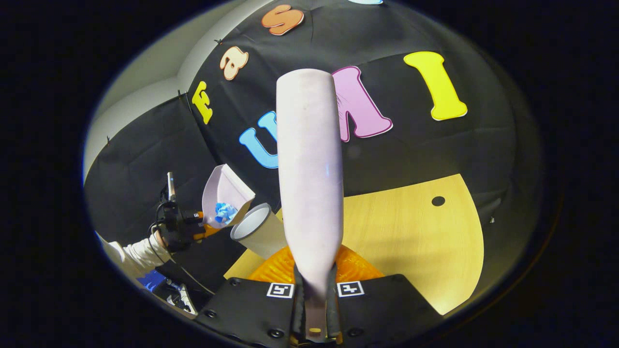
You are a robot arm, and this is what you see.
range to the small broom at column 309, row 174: 0.08 m
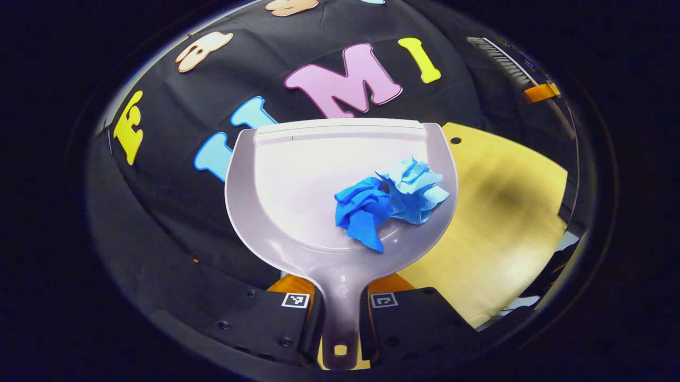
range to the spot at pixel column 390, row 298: 0.07 m
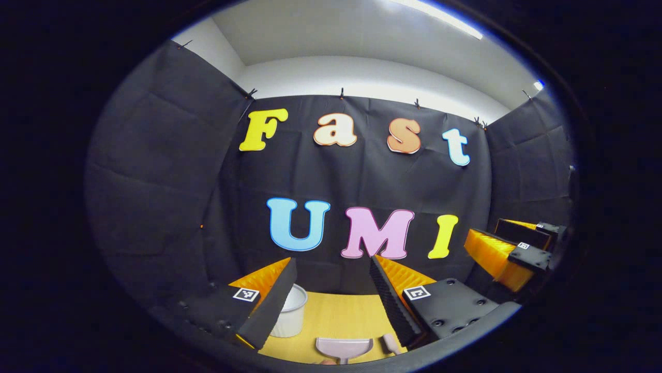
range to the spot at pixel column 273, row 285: 0.09 m
